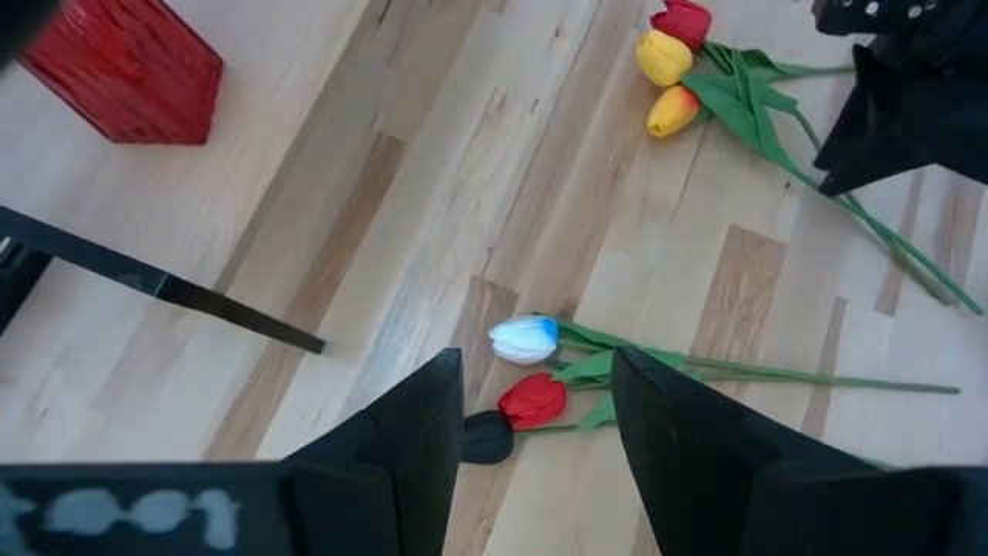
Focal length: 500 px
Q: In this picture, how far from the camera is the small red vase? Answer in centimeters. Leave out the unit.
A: 20.9
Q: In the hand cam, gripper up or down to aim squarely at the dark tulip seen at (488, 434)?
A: down
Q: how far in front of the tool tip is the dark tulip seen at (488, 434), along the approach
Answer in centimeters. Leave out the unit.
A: 17.7
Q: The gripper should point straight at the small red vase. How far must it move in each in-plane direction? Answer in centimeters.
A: 17.1 to the left; 7.5 up
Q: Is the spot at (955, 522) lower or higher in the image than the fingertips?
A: lower
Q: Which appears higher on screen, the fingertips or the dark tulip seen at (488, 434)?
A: the fingertips
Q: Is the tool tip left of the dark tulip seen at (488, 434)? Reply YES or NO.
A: NO
